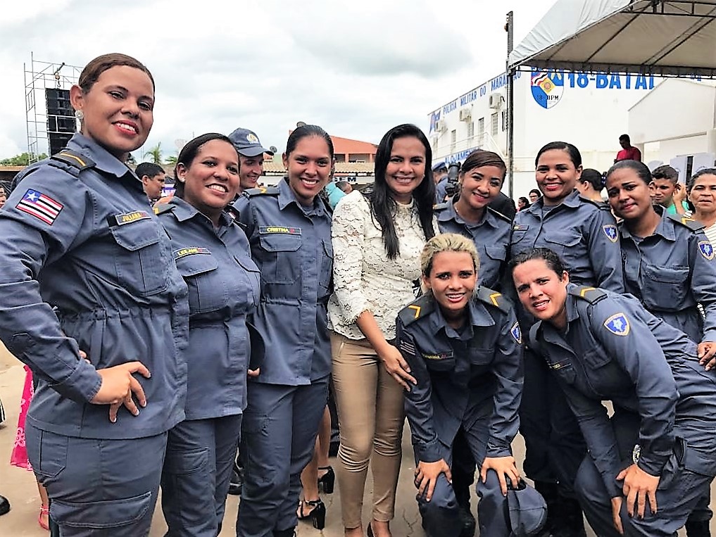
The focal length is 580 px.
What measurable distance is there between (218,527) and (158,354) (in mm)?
858

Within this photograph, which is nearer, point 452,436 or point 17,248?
point 17,248

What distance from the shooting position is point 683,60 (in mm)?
10164

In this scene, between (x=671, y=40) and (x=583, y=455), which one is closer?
(x=583, y=455)

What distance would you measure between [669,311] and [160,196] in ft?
13.9

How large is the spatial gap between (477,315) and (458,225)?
0.68 metres

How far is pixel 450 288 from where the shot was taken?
2457 mm

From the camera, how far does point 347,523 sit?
8.99 ft

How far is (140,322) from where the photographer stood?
5.33 ft

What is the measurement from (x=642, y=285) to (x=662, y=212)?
0.45 metres

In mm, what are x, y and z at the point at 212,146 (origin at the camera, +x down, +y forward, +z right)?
(-463, 2195, -554)

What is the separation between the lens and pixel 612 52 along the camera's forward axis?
930 centimetres

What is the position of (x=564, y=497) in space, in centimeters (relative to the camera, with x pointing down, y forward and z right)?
(113, 286, 102)

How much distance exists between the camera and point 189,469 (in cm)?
194

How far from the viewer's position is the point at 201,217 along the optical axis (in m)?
2.14

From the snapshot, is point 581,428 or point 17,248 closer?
point 17,248

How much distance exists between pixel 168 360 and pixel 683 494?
2033 millimetres

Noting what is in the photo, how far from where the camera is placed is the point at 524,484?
2.56 m

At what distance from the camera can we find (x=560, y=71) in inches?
370

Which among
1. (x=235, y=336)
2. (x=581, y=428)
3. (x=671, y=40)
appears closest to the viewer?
(x=235, y=336)

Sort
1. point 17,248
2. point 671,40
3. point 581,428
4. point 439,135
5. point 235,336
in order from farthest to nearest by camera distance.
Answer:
point 439,135
point 671,40
point 581,428
point 235,336
point 17,248

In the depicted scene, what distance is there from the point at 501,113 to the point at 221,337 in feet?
64.9

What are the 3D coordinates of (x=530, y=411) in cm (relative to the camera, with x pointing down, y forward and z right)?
(72, 290, 87)
